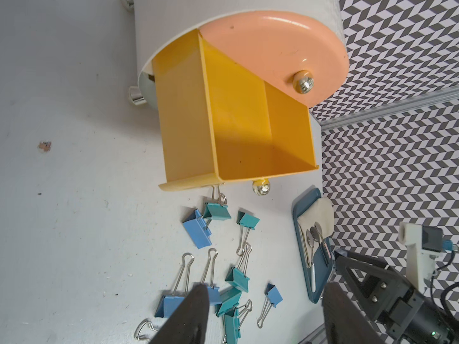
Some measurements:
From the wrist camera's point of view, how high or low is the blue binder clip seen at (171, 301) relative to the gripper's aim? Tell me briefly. Roughly 0.197 meters down.
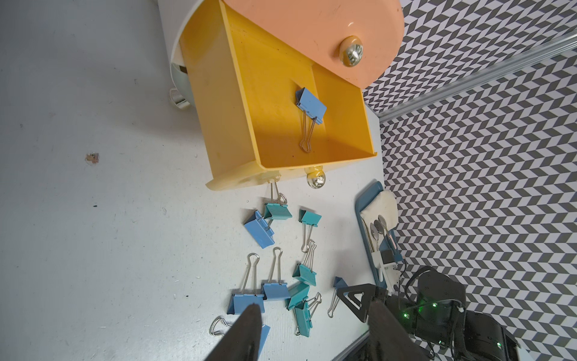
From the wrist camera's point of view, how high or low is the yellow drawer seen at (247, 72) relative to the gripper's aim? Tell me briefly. Roughly 0.100 meters up.
